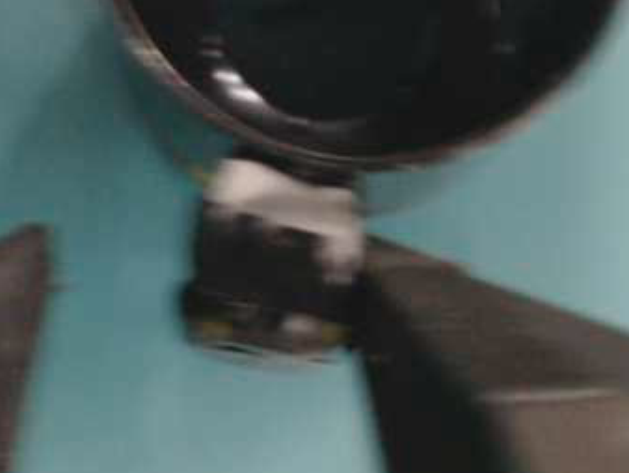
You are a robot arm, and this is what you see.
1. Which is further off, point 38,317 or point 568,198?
point 568,198
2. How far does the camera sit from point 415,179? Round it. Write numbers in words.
twenty-one centimetres
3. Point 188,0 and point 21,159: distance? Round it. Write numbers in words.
four centimetres
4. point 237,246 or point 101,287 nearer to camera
point 237,246
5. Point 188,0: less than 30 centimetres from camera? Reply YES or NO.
YES
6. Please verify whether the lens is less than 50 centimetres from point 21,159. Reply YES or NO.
YES
